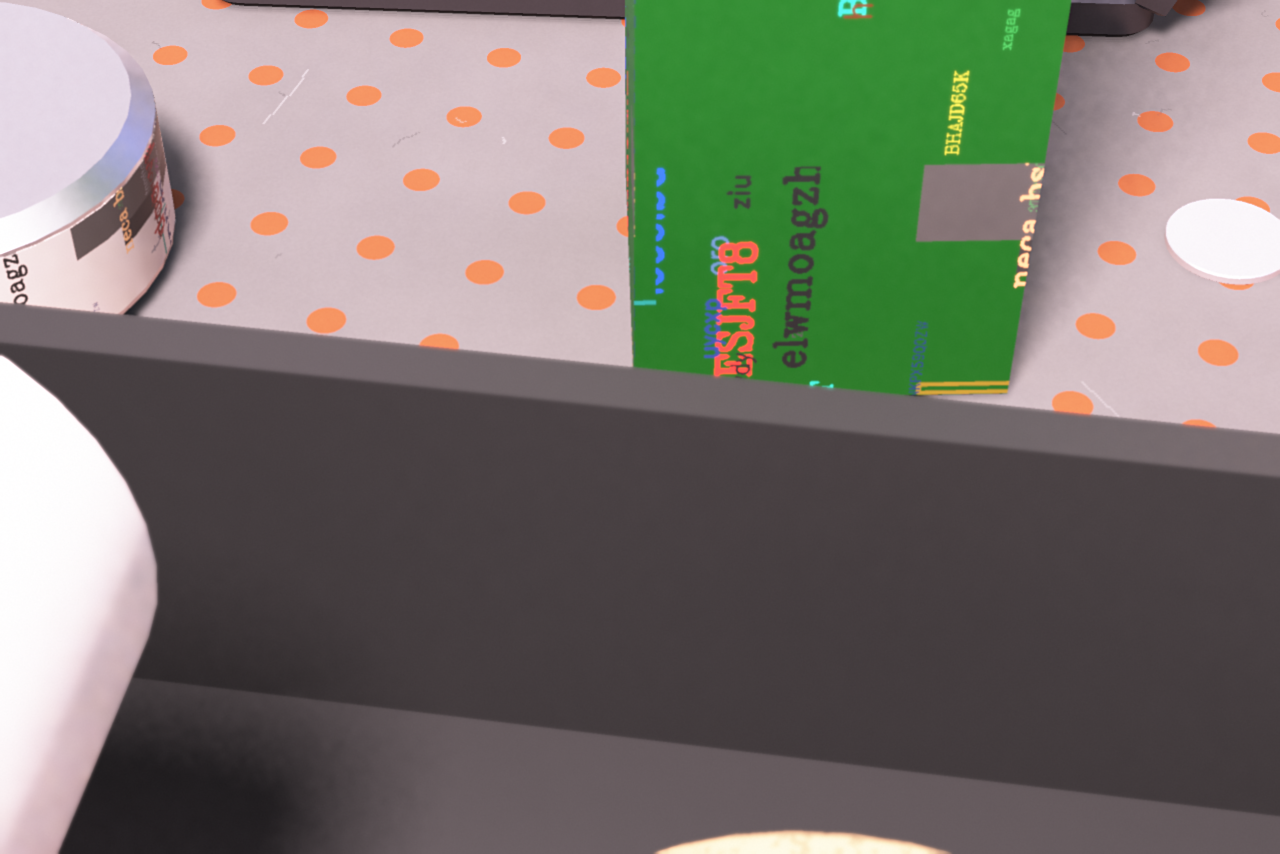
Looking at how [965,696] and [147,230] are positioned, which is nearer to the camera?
[965,696]

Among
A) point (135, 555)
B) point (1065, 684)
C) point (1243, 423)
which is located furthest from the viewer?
point (1243, 423)

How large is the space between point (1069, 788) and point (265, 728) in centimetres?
12.7

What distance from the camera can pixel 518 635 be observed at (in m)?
0.34

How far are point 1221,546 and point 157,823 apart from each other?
0.538 feet

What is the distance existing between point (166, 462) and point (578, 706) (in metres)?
0.07

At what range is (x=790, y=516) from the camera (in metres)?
0.31

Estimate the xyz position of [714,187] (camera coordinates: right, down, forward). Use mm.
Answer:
(13, -41, 376)

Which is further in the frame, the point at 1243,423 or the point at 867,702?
the point at 1243,423

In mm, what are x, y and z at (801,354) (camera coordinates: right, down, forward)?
(30, -13, 403)

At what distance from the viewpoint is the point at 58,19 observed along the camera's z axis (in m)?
0.44

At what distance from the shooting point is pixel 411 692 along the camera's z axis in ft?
1.15

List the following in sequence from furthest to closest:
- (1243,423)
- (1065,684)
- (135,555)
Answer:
(1243,423) → (1065,684) → (135,555)

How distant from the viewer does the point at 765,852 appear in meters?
0.24

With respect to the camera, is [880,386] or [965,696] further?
[880,386]

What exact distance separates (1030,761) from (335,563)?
111 millimetres

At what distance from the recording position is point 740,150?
0.37 metres

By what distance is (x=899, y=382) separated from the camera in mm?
409

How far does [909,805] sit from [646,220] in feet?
0.36

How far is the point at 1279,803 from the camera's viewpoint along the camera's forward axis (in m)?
0.34

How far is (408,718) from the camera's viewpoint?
35.3 centimetres

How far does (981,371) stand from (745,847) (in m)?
0.18

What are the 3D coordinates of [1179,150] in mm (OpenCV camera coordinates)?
(115, -59, 468)
